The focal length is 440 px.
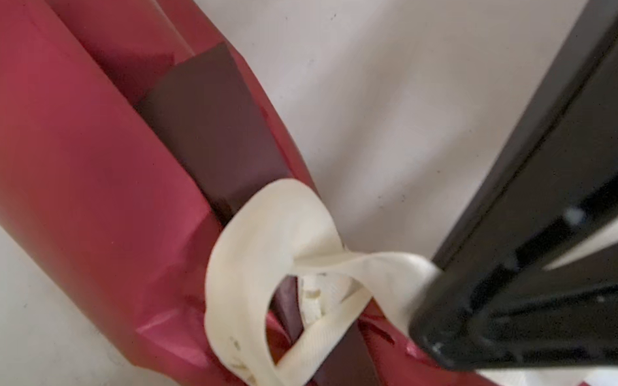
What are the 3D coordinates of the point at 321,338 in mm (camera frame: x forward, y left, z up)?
(125, -3, -38)

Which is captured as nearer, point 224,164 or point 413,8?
point 224,164

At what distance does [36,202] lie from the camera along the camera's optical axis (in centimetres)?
13.1

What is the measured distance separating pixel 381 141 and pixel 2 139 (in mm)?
144

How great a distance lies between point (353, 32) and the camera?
0.726ft

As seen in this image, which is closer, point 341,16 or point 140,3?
point 140,3

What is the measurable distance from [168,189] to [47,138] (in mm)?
41

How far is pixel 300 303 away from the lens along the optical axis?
12.7cm

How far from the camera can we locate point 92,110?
13.2 centimetres

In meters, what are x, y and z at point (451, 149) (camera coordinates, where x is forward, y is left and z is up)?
(0.194, -0.062, 0.018)

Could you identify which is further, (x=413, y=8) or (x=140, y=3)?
(x=413, y=8)

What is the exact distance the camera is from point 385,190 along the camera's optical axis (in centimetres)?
19.1

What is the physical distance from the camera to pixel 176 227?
0.128 m

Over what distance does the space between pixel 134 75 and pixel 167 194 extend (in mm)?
45

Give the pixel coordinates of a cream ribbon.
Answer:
[264,253]

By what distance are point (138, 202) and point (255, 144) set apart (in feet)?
0.126

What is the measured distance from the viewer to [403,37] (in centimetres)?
21.7

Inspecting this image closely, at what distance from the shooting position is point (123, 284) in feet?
0.416
